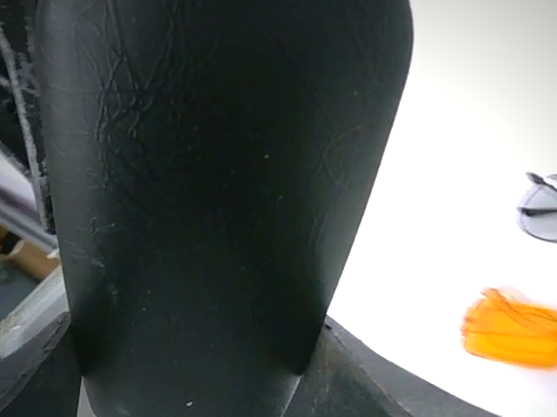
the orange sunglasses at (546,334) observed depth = 14 in
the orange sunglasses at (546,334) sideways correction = right: 9 in
